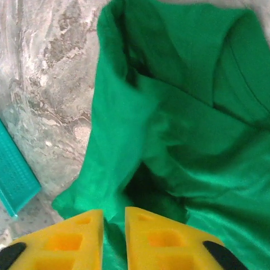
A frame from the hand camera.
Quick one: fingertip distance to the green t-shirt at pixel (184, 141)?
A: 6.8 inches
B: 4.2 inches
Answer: B
